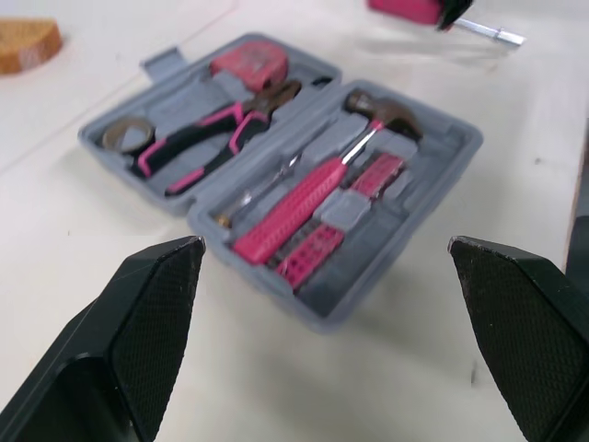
Q1. how far away is the tool case at pixel (406, 230) from the camera in this shot
A) 4.7 inches B) 8.8 inches
A1. B

Q2. If I'm looking through this camera, how far away is the point at (172, 168)?
A) 19.3 inches B) 5.8 inches C) 10.6 inches D) 3.2 inches
A2. C

Q3. Please report the distance between the lens and the point at (562, 225).
A) 9.8 inches B) 43.6 inches C) 20.7 inches D) 92.0 inches
A3. A

Q4. What's the z-distance of the point at (170, 211) from the camera?
A) 9.5 inches B) 31.6 inches C) 17.3 inches D) 57.8 inches
A4. A

Q5. What's the 3D distance the point at (317, 126) to the tool case at pixel (406, 230)?
A) 7.3 inches B) 4.4 inches
A5. B

Q6. From the camera's point of view, is the point at (213, 212) or the point at (323, 301) farther away?
A) the point at (323, 301) B) the point at (213, 212)
A6. B

Q7. Depth reading at the point at (317, 126)?
A) 11.1 inches B) 6.5 inches
A7. A

Q8. Tell me the distance from the viewpoint to the point at (483, 297).
A) 9.3 inches B) 15.4 inches C) 5.7 inches D) 3.5 inches
A8. D

